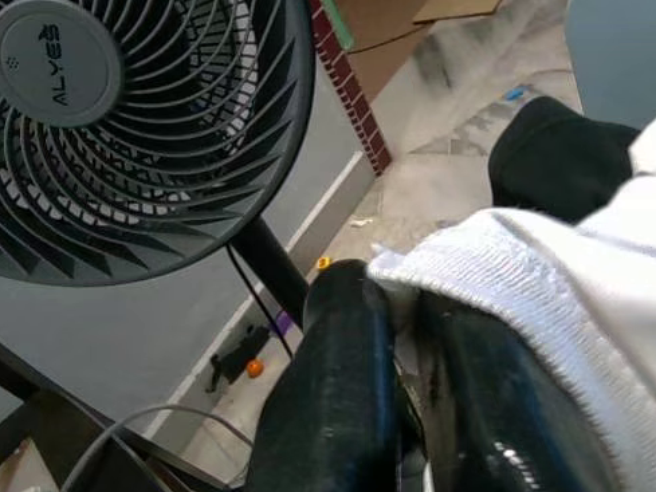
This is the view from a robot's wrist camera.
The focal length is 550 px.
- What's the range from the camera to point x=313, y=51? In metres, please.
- Estimated at 0.335 m.
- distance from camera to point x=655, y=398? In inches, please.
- Close to 2.9 in.
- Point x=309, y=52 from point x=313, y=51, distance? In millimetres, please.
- Estimated: 4 mm.
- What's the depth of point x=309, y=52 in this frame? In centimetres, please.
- Maybe 33.2 cm.
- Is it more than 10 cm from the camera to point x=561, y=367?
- No
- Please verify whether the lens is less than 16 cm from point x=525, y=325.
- Yes
